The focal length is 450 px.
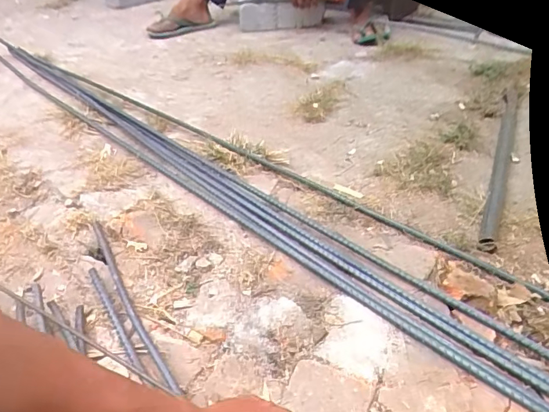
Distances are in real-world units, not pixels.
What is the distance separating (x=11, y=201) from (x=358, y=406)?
0.702 metres

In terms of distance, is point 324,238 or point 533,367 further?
point 324,238

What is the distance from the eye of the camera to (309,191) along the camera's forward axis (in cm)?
84.2

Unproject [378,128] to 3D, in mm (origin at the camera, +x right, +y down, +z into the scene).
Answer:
(245, -183, 1073)

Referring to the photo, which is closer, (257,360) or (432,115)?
(257,360)

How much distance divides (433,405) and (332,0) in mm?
1900

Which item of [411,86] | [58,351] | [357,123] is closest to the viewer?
[58,351]

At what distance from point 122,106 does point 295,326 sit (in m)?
0.754

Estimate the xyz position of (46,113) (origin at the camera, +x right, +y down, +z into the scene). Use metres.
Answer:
(-0.523, -0.212, 1.042)

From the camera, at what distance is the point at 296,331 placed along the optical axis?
589 mm

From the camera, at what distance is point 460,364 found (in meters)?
0.537

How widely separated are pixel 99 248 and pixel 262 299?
0.285m

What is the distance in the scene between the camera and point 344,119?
1110 millimetres

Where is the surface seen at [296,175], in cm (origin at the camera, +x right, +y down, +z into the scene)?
(4.3, -5.9, 88.4)

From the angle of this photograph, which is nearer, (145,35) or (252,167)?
(252,167)

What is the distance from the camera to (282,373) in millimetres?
548

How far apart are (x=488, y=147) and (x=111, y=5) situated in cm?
140.3

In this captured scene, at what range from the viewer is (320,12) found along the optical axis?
2087mm

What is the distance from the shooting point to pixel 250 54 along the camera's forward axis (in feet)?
5.410

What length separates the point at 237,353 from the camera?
0.567m

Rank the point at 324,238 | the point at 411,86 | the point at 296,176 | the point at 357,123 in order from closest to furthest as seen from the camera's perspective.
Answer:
the point at 324,238 → the point at 296,176 → the point at 357,123 → the point at 411,86

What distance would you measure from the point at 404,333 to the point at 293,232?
0.241 m

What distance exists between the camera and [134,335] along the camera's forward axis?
0.594 metres
